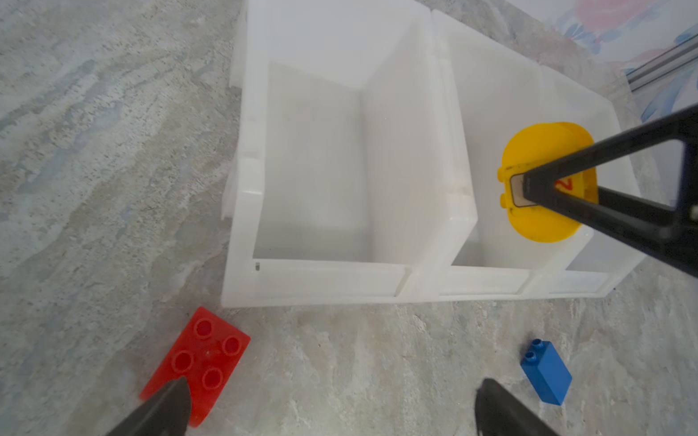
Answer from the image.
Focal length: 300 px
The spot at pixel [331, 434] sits 18 cm from the camera.
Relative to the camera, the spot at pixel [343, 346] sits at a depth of 20 cm.
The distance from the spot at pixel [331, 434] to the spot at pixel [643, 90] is 85 cm.
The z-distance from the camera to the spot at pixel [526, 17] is 48 cm.
